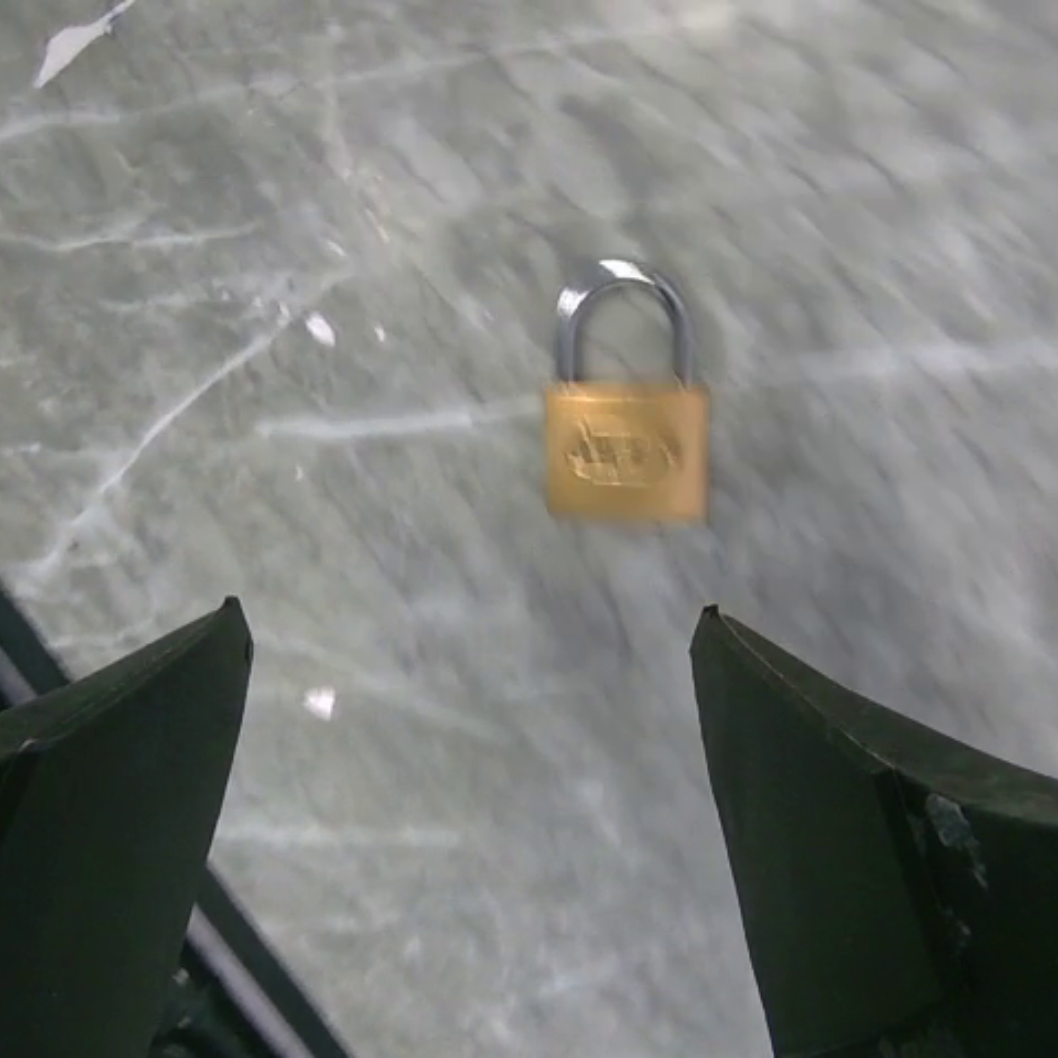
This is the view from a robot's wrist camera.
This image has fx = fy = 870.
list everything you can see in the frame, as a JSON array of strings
["padlock", "marbled surface", "gripper fingers", "dark rail-like strip"]
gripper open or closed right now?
Open
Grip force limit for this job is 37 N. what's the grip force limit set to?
37 N
Is the brass padlock at x=624, y=452 more than 2 centimetres in width?
Yes.
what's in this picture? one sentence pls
A brass-coloured padlock with a silver shackle lies on a grey-green marbled surface, ahead of two dark gripper fingers.
